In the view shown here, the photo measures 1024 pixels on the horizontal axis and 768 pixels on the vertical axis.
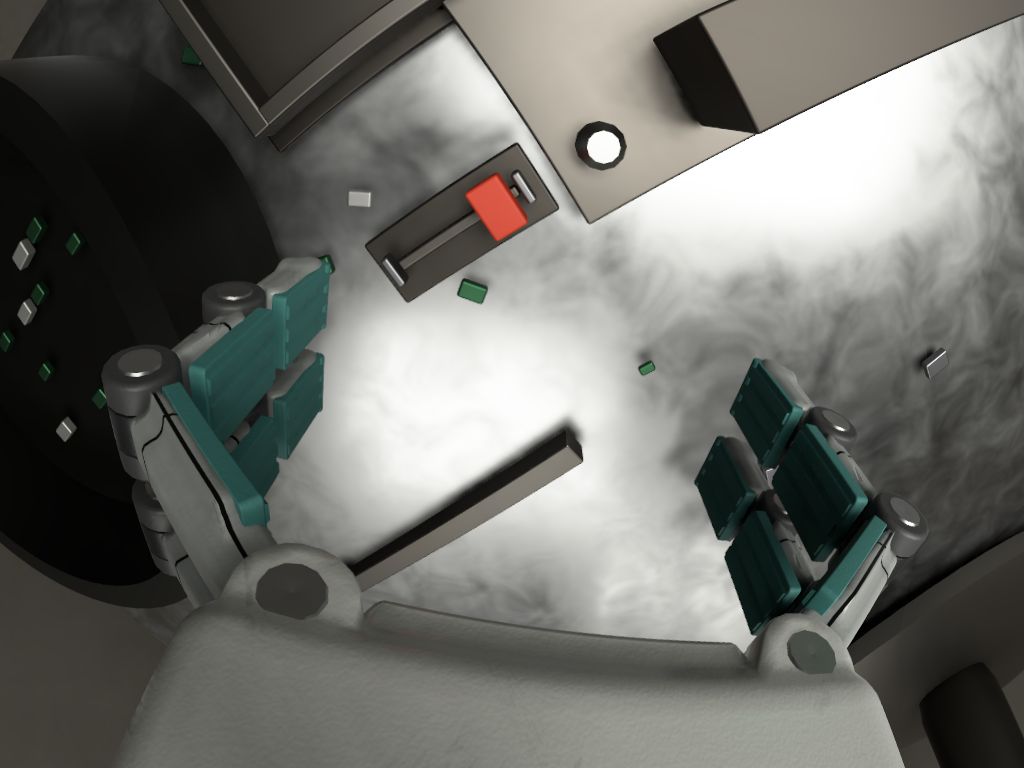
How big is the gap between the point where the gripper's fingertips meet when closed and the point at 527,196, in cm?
18.5

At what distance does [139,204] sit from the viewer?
21.0 centimetres

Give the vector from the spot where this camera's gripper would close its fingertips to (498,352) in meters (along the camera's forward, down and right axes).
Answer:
(0.233, -0.022, -0.016)

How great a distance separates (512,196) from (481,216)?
2.1cm

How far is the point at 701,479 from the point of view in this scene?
15.8 centimetres

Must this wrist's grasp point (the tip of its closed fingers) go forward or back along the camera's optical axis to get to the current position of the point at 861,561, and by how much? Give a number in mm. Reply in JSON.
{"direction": "back", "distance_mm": 77}

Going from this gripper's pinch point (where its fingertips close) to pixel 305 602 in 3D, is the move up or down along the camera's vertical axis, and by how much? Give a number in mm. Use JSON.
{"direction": "down", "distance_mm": 22}

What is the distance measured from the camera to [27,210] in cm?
30.1

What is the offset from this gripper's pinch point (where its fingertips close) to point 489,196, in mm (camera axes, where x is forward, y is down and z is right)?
(134, -105, -18)

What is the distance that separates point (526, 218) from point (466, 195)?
37mm

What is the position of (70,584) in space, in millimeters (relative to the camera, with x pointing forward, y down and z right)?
(360, 194, -428)

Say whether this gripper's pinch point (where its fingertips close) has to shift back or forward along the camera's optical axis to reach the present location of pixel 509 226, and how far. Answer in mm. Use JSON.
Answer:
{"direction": "forward", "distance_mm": 143}

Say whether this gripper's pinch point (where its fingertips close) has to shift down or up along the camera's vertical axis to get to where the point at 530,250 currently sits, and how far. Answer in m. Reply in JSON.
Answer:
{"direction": "up", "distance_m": 0.088}

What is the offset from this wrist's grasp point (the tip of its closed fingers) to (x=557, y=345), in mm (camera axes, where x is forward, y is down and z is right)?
(229, -27, 27)

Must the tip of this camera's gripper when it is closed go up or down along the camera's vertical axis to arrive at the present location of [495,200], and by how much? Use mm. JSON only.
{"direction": "up", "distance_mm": 102}

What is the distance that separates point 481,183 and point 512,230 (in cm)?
3.2

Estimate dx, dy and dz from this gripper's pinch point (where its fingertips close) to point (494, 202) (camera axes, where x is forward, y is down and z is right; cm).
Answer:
(13.6, -10.1, -1.6)

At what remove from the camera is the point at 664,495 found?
1.460ft

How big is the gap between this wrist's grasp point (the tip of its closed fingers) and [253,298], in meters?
0.078

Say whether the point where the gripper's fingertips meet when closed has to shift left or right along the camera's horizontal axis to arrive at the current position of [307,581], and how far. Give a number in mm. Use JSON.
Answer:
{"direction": "left", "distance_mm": 27}
